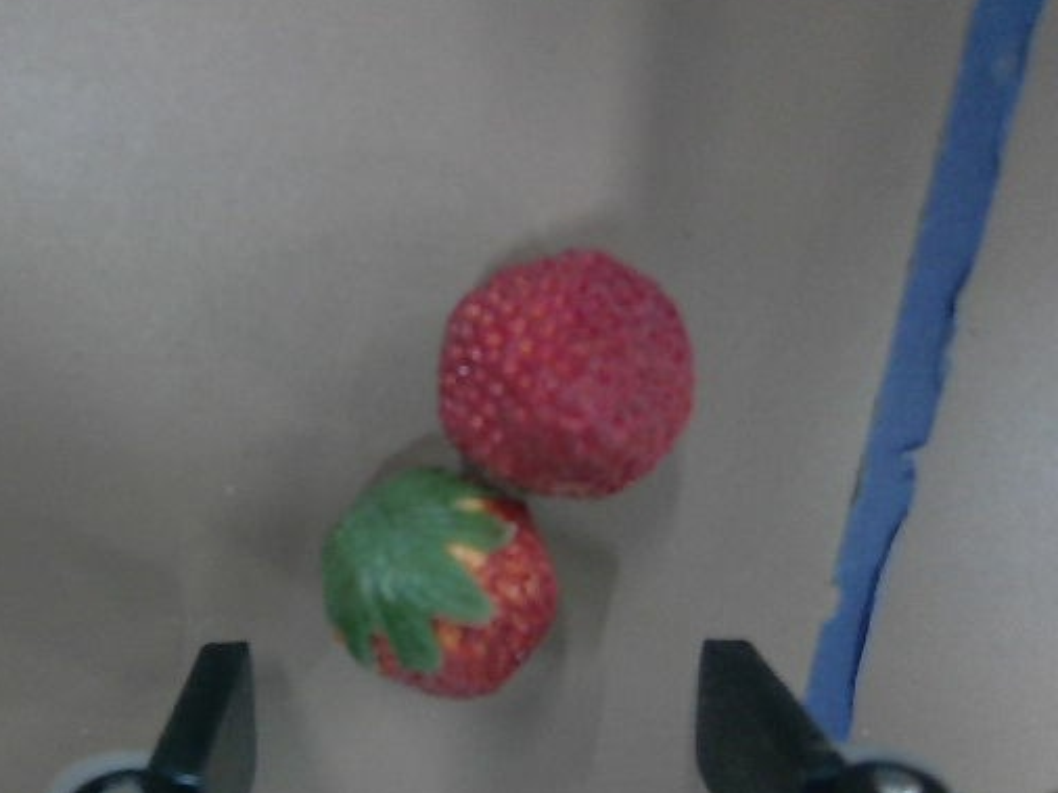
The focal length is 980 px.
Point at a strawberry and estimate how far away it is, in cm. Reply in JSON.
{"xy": [438, 568], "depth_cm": 12.5}
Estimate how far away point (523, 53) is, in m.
0.127
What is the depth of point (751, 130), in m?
0.132
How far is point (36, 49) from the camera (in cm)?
12.2
